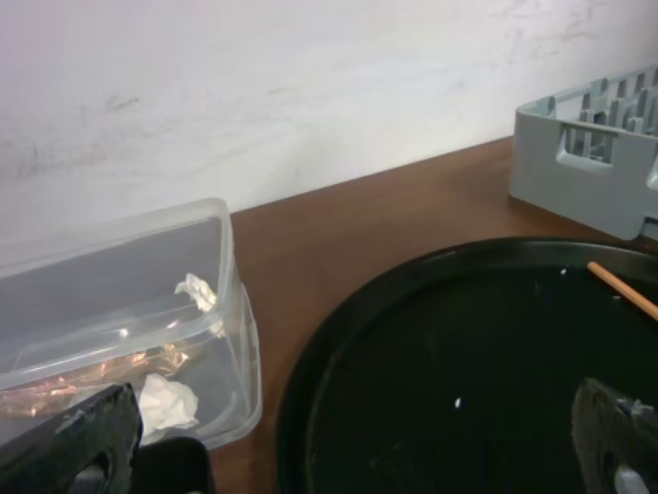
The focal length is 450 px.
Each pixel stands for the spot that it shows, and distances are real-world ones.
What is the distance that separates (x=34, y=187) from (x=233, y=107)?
25.2cm

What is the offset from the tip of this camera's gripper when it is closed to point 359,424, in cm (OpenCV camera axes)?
(1.5, 8.3, 19.8)

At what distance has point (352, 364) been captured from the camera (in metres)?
0.339

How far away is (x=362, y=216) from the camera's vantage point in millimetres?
556

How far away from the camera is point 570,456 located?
0.246 m

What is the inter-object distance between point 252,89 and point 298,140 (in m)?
0.088

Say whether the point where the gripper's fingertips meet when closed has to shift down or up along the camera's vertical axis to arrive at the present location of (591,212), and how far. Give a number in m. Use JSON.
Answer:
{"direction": "up", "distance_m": 0.070}

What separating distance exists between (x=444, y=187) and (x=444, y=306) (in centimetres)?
25.3

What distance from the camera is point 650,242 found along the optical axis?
1.288 ft

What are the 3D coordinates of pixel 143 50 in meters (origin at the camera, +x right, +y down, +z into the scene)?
(-0.210, -0.223, 0.517)

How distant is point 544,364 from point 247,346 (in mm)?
223

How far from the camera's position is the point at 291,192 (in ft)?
2.114

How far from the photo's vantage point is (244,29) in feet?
1.762

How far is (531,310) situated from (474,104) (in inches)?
16.60

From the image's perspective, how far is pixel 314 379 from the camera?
324 mm

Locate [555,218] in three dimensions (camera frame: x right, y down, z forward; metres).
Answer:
(0.248, -0.031, 0.469)

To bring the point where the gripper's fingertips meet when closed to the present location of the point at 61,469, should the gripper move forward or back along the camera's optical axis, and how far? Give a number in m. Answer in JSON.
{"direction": "back", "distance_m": 0.021}

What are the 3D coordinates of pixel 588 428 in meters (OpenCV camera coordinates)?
(0.052, 0.037, 0.086)

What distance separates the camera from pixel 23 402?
13.25 inches

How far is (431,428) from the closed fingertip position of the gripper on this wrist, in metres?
0.211

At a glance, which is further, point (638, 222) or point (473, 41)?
point (473, 41)

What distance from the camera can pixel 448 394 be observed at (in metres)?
0.300

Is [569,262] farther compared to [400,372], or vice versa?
[569,262]

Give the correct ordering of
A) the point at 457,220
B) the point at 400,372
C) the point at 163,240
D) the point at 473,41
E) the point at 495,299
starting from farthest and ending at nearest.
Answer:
the point at 473,41
the point at 457,220
the point at 163,240
the point at 495,299
the point at 400,372

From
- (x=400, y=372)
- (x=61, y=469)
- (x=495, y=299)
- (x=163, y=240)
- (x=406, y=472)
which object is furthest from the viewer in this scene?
(x=163, y=240)

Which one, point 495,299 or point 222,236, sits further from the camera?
point 495,299

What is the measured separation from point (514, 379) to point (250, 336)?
21.0 cm
